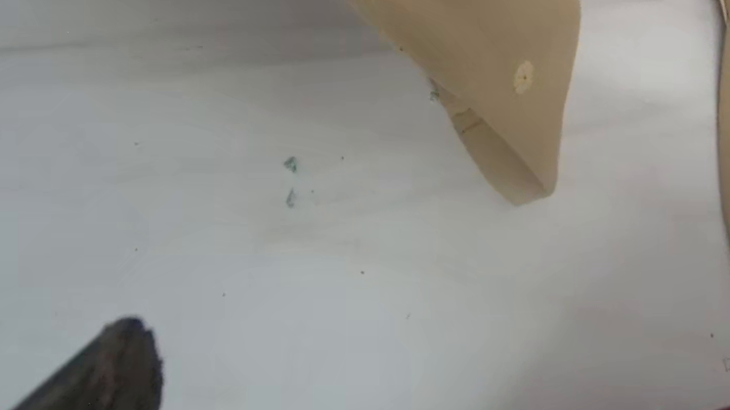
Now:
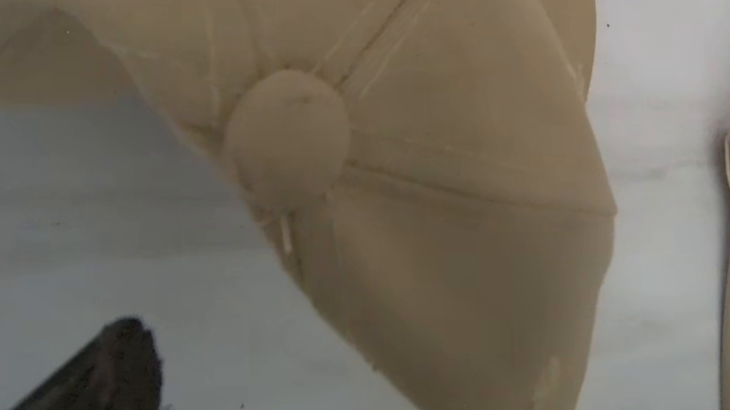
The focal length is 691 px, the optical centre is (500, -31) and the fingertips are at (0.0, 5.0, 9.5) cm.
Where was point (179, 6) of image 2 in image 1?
out of view
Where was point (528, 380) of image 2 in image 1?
[509, 71]
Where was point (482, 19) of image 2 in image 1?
out of view
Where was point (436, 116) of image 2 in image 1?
out of view
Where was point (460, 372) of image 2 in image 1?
[459, 57]
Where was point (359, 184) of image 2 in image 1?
out of view
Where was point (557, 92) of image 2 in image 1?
out of view
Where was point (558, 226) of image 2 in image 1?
out of view
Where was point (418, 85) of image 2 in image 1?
out of view
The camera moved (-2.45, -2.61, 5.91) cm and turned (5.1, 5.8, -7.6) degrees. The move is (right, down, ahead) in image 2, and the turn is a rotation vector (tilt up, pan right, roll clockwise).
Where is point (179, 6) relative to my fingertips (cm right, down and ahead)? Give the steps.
In image 1: out of view, so can't triangulate
Depth by eye ~ 8.6 cm
Right of the camera = (x - centre x) * depth / focal length = (179 - 500) * 8.6 / 691 = -4.0 cm
Down from the camera = (y - centre y) * depth / focal length = (6 - (-31)) * 8.6 / 691 = 0.5 cm
Offset = (right, down, depth) - fingertips = (-4.0, 0.5, 8.6) - (0.0, 5.0, 9.5) = (-4.0, -4.5, -0.9) cm
Would the fingertips close on that exact spot? no
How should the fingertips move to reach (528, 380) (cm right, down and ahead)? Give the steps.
In image 1: (509, 71)
Lens distortion: small
Corrected for the turn = (509, 71) rotated by (-5.1, -5.8, 7.6) degrees = (421, 131)
Shift in y = 131 - 380 = -249 px
Pixels from centre = 131 - (-31) = 162 px
Depth = (focal length * move down - pixels from centre * move ahead) / shift = (691 * (-2.61) - 162 * 5.91) / (-249) = (-1803.51 - 957.42) / (-249) = -2760.93 / (-249) = 11.1 cm
Right of the camera ~ 0.5 cm
Down from the camera ~ 6.2 cm
Offset = (right, down, depth) - fingertips = (0.5, 6.2, 11.1) - (0.0, 5.0, 9.5) = (0.5, 1.2, 1.6) cm
Would the fingertips close on that exact spot? maybe
